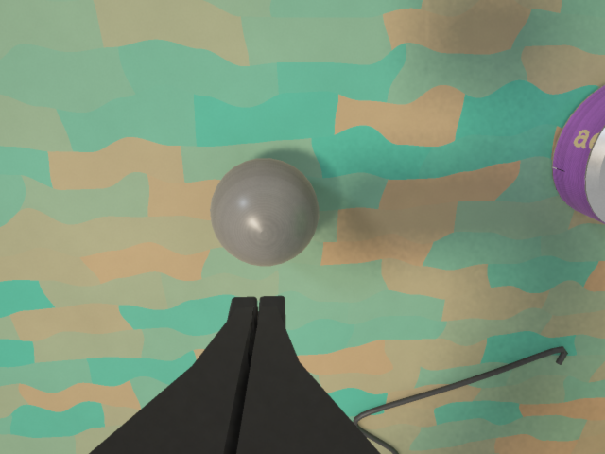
From the hand's current position, the point at 376,422 is to the right.
Aiming the end effector at the ball requires, in the camera image, a move up.
For the fingers to line up with the point at 570,111, the hand should shift 6.8 inches right.
In this image, the depth of the ball is roughly 6.7 inches.
Seen from the wrist camera, the point at 237,260 is offset from the fingertips by 0.9 inches left.
Relative to where the jaws point in the wrist view, the point at 570,111 is 1.8 inches up.
